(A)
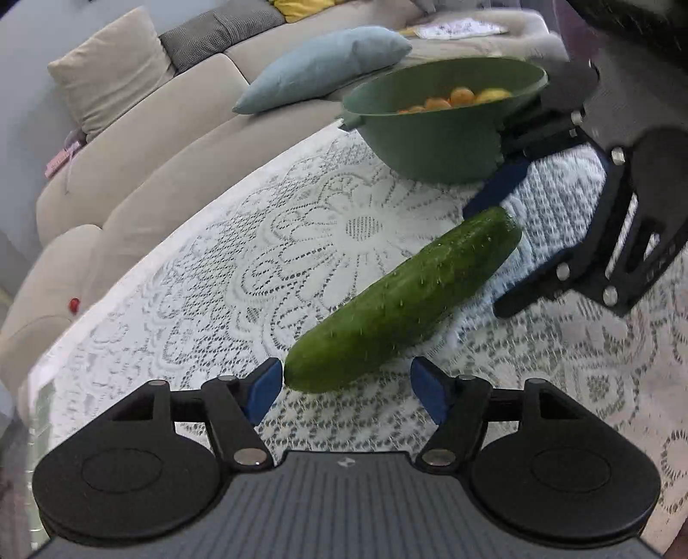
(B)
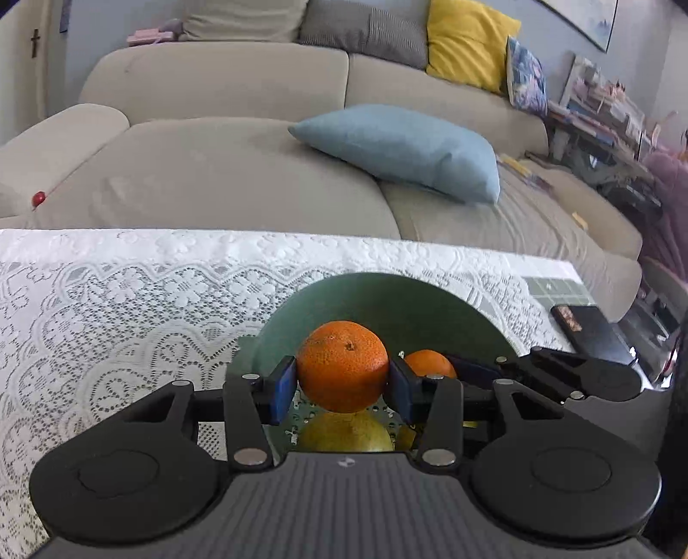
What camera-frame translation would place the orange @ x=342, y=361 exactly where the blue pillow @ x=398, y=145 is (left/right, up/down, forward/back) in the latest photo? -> right: 10.3 centimetres; up: 31.1 centimetres; forward: 44.5 centimetres
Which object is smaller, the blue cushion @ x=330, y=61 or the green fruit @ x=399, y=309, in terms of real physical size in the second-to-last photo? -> the green fruit
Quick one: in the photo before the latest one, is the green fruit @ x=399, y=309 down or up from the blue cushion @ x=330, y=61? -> down
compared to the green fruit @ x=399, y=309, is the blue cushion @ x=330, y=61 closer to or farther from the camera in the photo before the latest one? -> farther
